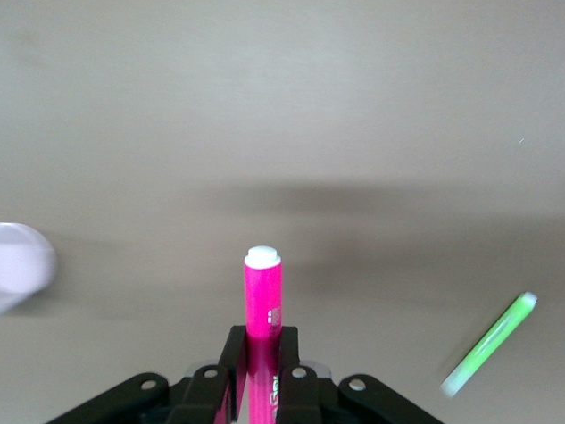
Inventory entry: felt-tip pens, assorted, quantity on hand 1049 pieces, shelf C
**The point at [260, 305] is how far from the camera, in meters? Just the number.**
0.143

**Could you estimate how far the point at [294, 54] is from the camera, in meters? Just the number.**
0.307

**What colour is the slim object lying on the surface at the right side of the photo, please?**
Green and white

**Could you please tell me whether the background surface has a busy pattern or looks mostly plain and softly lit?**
Mostly plain and softly lit

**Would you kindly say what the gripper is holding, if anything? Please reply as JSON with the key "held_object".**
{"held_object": "pink marker"}

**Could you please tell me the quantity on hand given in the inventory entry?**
The quantity on hand is 1049 pieces.

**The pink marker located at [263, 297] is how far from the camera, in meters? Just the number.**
0.142

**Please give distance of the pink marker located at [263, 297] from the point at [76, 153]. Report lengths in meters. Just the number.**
0.299

